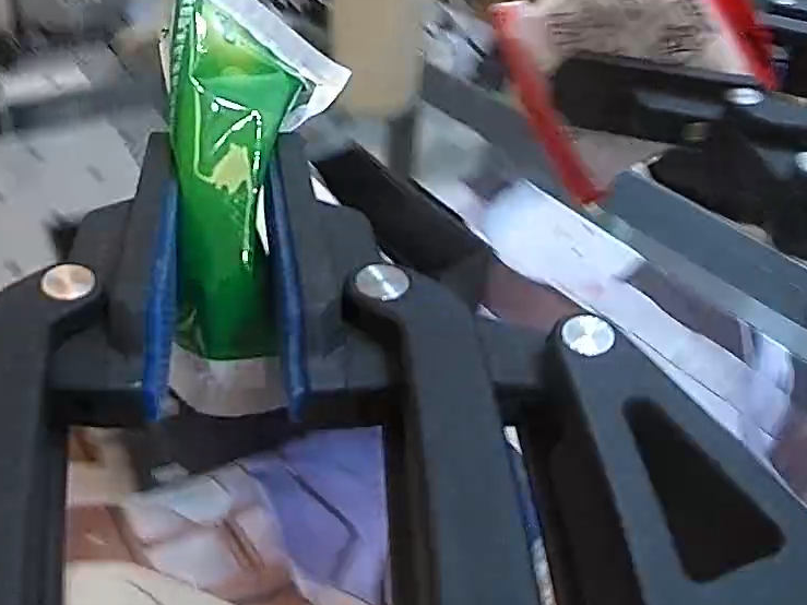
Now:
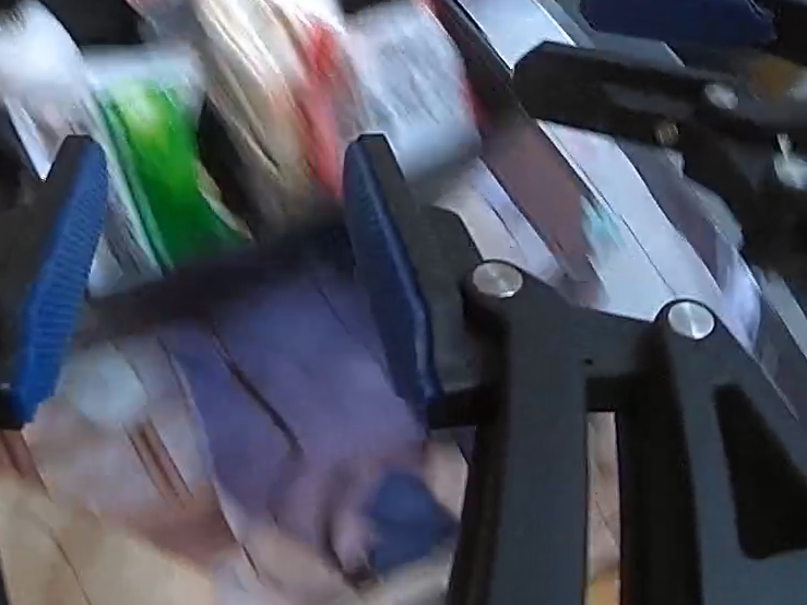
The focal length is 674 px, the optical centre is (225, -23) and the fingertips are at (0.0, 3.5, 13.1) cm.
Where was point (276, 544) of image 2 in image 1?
out of view
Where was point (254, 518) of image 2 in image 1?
[322, 586]
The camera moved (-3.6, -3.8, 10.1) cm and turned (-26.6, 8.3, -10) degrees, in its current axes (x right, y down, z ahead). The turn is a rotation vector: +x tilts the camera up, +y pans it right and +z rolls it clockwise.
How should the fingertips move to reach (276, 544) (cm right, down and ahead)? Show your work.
In image 1: out of view, so can't triangulate
Depth ≈ 14.9 cm
Right of the camera ≈ 1.5 cm
Down from the camera ≈ 17.2 cm
Offset = (right, down, depth) − fingertips = (1.5, 17.2, 14.9) − (0.0, 3.5, 13.1) = (1.5, 13.7, 1.8) cm
If I closed now, would that point be between the fingertips? no
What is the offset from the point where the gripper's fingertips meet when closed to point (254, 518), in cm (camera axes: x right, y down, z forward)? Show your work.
In image 1: (322, 586)
Lens distortion: too large to triangulate
Depth ≈ 15.5 cm
Right of the camera ≈ 0.9 cm
Down from the camera ≈ 16.4 cm
Offset = (right, down, depth) − fingertips = (0.9, 16.4, 15.5) − (0.0, 3.5, 13.1) = (0.9, 12.9, 2.4) cm
If I closed now, would that point be between the fingertips? no
